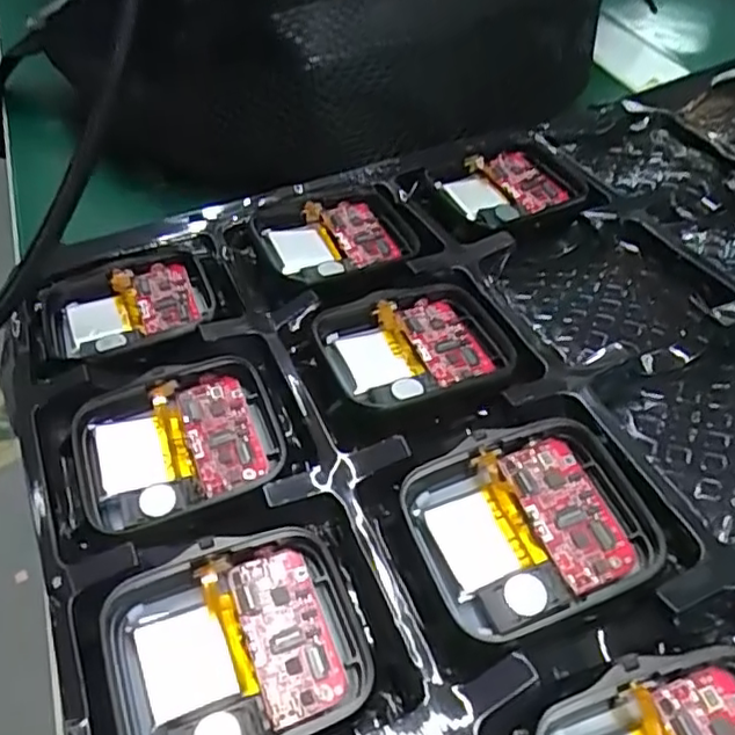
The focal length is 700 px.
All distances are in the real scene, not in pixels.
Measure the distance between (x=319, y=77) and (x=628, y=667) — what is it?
23.5 cm

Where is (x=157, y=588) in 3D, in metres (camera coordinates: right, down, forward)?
(-0.038, 0.040, 0.128)

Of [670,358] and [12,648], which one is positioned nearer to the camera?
[670,358]

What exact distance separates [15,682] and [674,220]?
0.881m

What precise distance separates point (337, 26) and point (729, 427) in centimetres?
20.4

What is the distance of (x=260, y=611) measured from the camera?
0.128 m

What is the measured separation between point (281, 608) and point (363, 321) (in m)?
0.073

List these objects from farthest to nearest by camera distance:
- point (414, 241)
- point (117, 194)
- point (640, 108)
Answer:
point (117, 194), point (640, 108), point (414, 241)

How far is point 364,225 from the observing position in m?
0.202

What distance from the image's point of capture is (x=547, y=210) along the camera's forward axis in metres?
0.205

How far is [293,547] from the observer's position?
0.448 feet

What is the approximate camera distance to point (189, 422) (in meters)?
0.156

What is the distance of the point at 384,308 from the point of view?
175 mm

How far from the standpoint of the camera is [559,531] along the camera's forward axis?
13.2 cm

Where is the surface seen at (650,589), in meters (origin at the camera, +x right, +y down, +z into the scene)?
(0.050, 0.039, 0.124)

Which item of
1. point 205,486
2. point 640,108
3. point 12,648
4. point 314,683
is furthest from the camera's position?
point 12,648

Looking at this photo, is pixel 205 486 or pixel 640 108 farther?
pixel 640 108

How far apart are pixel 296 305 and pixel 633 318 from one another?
0.087 m

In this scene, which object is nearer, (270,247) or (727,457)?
(727,457)

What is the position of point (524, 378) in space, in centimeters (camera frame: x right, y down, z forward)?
(3.5, 0.2, 15.8)

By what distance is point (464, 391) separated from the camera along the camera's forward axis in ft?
0.508

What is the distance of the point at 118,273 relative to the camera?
0.629 feet

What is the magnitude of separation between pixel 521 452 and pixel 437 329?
0.141 ft
